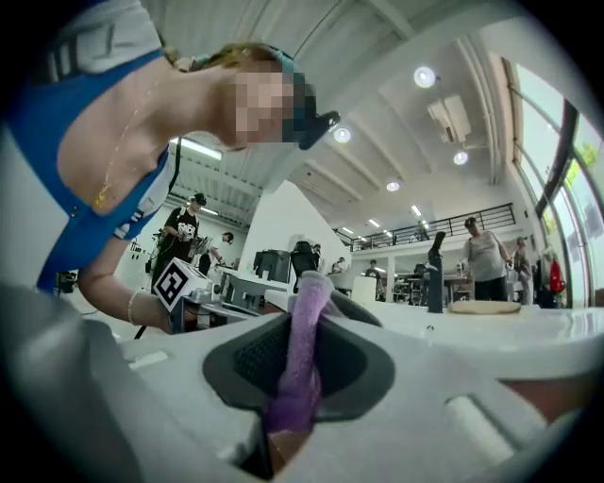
**Question:** Estimate depth: the spot at (291,190).
Options: 8.89 m | 4.47 m | 2.25 m
**Answer:** 4.47 m

**Question:** When you look at this photo, can you tell me which of the two, the spot at (275,149) or the spot at (267,224), is positioned farther away from the camera that took it?
Options: the spot at (275,149) | the spot at (267,224)
**Answer:** the spot at (267,224)

**Question:** Estimate the distance that separates the spot at (431,197) and the spot at (267,224).
Options: 12.93 m | 22.97 m | 7.28 m
**Answer:** 7.28 m

